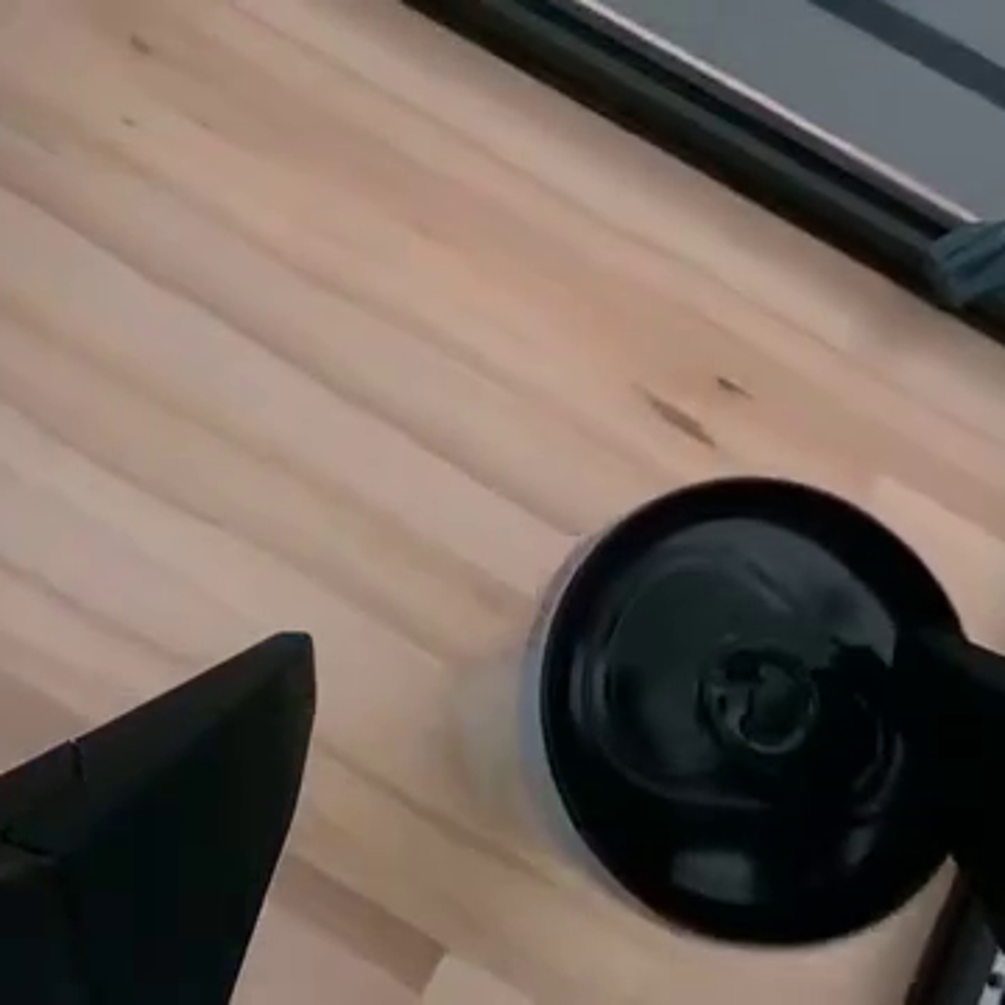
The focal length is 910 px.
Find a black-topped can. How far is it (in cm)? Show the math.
Position in the image: (688, 724)
Edges: (620, 889), (887, 530)
Apparent size = √((887 − 620)² + (889 − 530)²) = 447 px
Physical size ≈ 5.3 cm
Depth = focal length × physical size / apparent size = 910 × 5.3 / 447 = 10.8 cm
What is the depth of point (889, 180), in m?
0.297
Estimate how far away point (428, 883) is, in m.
0.242
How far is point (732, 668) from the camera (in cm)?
10.7
